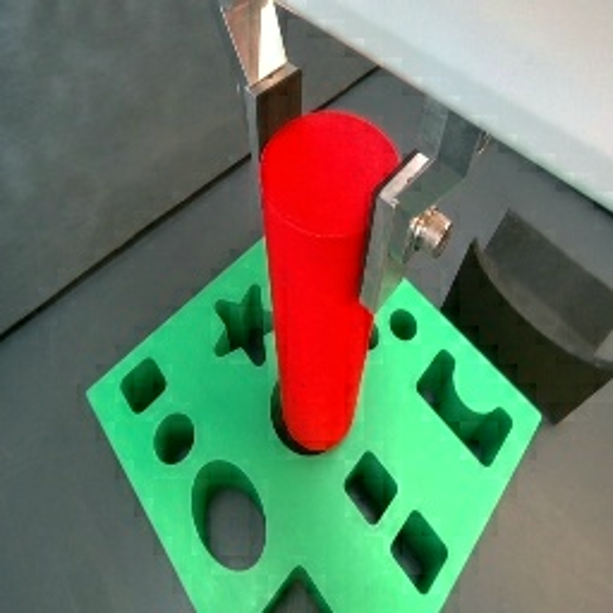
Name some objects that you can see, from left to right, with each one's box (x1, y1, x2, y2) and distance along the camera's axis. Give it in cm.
1. green shape sorter board: [89, 242, 539, 613], 22.8 cm
2. black curved block: [441, 213, 613, 424], 35.4 cm

